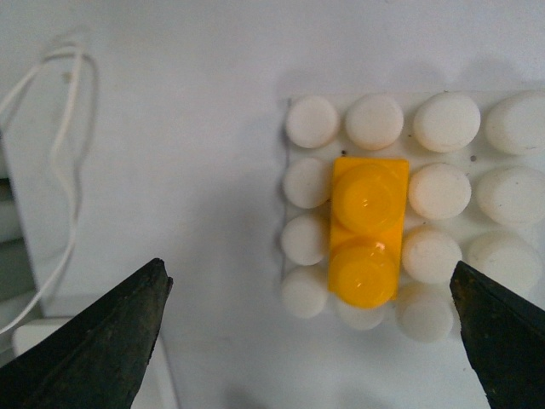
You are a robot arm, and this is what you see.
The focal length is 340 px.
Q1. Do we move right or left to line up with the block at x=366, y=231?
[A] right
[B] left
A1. A

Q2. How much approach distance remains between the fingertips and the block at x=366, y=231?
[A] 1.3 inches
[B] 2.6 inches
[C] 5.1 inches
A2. A

